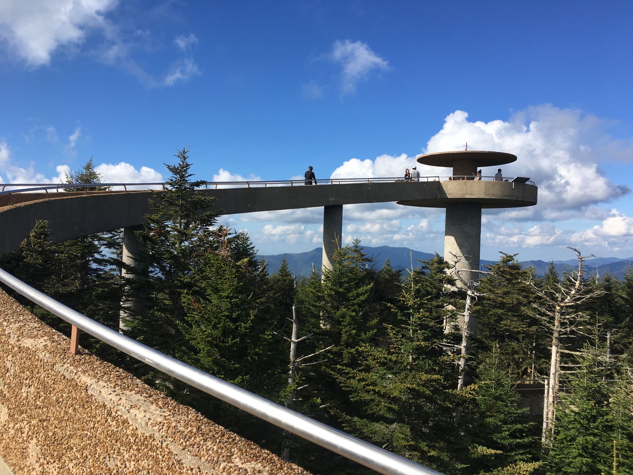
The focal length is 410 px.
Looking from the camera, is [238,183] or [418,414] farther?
[238,183]

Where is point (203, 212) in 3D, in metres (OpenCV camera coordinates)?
(-4.98, -1.08, 18.12)

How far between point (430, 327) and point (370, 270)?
1614cm

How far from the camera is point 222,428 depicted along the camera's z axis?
87.9 inches

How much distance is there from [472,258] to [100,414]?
2728 centimetres

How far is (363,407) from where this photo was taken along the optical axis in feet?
58.5

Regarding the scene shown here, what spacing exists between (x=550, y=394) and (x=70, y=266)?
78.1ft

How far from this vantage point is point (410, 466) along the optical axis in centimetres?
138

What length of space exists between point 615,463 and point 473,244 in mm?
17747

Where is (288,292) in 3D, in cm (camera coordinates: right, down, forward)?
(-236, 455, 3422)

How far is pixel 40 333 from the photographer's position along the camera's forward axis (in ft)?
11.1

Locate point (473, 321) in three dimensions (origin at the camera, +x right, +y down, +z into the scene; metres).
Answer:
(10.98, 5.84, 28.64)

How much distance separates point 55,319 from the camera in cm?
1520

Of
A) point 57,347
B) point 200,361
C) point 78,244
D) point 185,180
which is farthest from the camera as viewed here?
point 78,244

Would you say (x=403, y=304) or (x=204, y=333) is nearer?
(x=204, y=333)

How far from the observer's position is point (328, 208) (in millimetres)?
23141

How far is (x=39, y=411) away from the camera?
296 cm

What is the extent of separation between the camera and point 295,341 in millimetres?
16141

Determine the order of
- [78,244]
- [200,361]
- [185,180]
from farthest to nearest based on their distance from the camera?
1. [78,244]
2. [185,180]
3. [200,361]

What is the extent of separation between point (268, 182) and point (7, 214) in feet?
36.4

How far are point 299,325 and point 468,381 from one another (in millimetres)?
9512

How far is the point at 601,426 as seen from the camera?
14.9m

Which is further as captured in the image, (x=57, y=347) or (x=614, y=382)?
(x=614, y=382)
